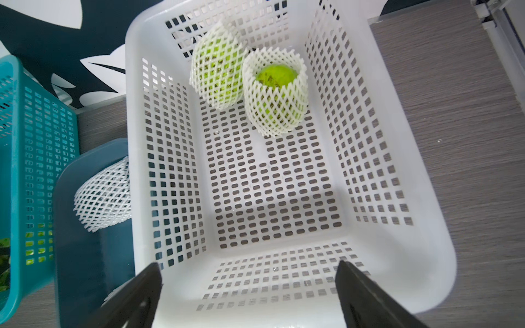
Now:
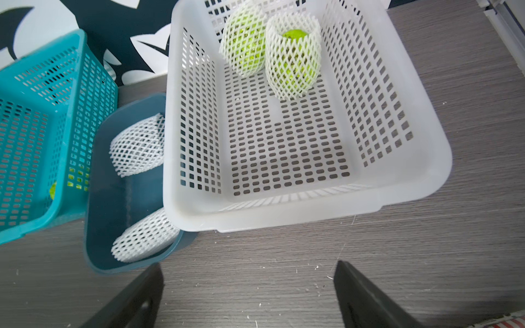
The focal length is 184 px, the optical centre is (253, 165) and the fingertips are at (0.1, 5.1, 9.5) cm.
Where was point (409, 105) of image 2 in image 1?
[410, 191]
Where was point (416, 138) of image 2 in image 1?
[417, 229]
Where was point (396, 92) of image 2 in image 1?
[390, 155]
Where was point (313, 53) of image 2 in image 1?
[298, 97]
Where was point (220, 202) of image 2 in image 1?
[206, 263]
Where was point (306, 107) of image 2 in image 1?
[293, 145]
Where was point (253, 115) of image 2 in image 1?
[235, 153]
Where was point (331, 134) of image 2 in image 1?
[321, 177]
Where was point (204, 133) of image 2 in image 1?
[180, 181]
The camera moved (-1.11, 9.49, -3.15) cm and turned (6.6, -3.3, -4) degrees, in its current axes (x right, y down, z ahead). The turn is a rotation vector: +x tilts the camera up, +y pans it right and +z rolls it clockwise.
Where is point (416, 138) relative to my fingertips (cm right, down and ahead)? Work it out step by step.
Same point in image 1: (417, 229)
Lens distortion: small
Without the rotation = (417, 229) rotated by (-6.6, 3.3, 4) degrees = (441, 272)
Disparity in y = 272 - 138 = 134 px
Pixels from centre = 272 - 165 = 107 px
Depth = (focal length · move down - pixels from centre · move ahead) / disparity = (184 · 9.49 - 107 · (-3.15)) / 134 = (1746.16 - (-337.05)) / 134 = 2083.21 / 134 = 15.5 cm
Right of the camera = (x - centre x) · depth / focal length = (416 - 253) · 15.5 / 184 = 13.7 cm
Down from the camera = (y - centre y) · depth / focal length = (138 - 165) · 15.5 / 184 = -2.3 cm
Offset = (right, down, depth) - fingertips = (13.7, -2.3, 15.5) - (0.1, 5.1, 9.5) = (13.6, -7.4, 6.0) cm
Between the fingers? no
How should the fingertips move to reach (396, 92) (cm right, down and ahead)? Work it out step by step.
Same point in image 1: (390, 155)
Lens distortion: small
Without the rotation = (390, 155) rotated by (-6.6, 3.3, 4) degrees = (407, 187)
Disparity in y = 187 - 92 = 95 px
Pixels from centre = 187 - 165 = 22 px
Depth = (focal length · move down - pixels from centre · move ahead) / disparity = (184 · 9.49 - 22 · (-3.15)) / 95 = (1746.16 - (-69.3)) / 95 = 1815.46 / 95 = 19.1 cm
Right of the camera ≈ 14.9 cm
Down from the camera ≈ -7.2 cm
Offset = (right, down, depth) - fingertips = (14.9, -7.2, 19.1) - (0.1, 5.1, 9.5) = (14.8, -12.3, 9.6) cm
Between the fingers? no
